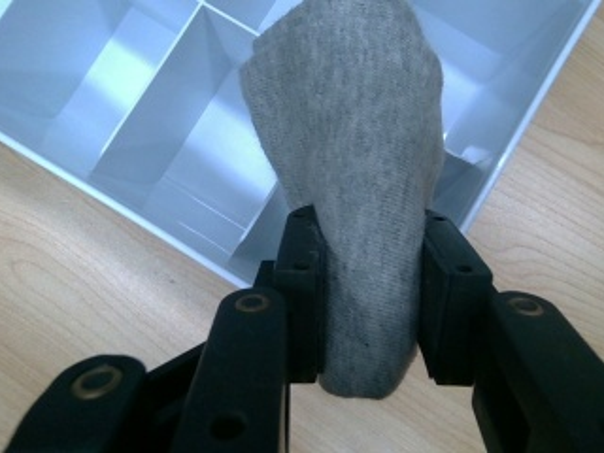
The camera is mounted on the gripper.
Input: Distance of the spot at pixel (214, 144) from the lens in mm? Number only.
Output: 211
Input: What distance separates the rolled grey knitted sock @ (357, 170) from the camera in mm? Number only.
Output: 82
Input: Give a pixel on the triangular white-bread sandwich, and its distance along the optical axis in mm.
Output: Triangular white-bread sandwich not found.
